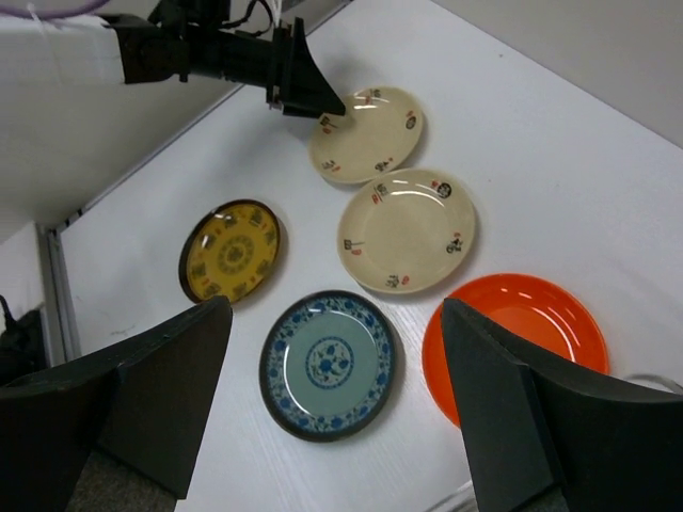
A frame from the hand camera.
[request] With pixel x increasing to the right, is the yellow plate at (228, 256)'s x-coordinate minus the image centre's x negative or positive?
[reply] negative
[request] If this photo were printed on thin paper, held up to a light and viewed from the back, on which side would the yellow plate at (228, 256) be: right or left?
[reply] right
